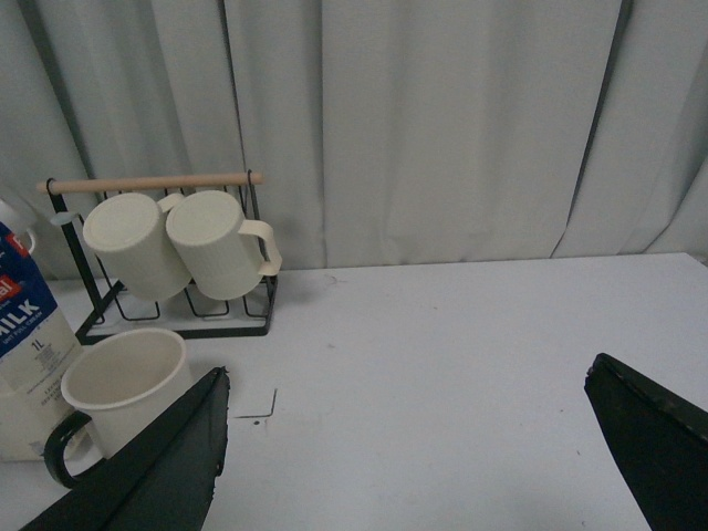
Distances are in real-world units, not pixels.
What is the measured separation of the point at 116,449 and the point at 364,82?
425 millimetres

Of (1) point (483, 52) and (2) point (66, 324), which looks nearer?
(2) point (66, 324)

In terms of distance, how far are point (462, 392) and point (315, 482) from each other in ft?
0.560

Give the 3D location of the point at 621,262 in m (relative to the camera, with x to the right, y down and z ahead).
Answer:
(0.397, -0.012, 0.651)

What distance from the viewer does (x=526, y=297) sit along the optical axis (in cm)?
58.1

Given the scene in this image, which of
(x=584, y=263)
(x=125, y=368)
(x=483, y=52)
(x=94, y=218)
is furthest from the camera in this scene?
(x=584, y=263)

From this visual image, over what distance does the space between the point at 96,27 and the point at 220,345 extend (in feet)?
1.170

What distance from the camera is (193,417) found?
0.264 feet

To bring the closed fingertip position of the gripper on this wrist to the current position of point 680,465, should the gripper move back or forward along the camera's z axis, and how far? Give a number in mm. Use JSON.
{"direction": "back", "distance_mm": 26}

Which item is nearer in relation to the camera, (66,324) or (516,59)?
(66,324)

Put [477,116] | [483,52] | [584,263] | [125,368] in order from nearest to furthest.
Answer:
1. [125,368]
2. [483,52]
3. [477,116]
4. [584,263]

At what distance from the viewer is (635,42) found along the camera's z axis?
0.477m

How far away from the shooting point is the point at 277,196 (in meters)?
0.563

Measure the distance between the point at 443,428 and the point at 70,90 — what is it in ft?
1.787

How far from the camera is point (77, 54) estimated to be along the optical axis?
47.2 centimetres

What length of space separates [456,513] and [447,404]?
0.110 metres

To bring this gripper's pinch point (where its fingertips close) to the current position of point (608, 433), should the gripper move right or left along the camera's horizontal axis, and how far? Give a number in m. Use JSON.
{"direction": "right", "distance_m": 0.046}

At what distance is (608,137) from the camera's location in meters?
0.540

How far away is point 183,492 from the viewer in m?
0.078

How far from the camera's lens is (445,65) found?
0.485m

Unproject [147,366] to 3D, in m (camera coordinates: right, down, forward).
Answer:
(-0.192, 0.089, 0.406)

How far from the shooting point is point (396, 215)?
0.595 metres

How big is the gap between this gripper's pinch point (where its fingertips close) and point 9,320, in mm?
323

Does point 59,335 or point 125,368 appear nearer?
point 59,335

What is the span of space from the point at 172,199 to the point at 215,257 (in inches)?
3.28

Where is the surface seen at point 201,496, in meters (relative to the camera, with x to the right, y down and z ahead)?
(-0.030, 0.044, 0.085)

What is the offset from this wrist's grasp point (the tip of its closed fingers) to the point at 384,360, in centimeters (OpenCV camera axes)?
(2.5, 7.6, 38.4)
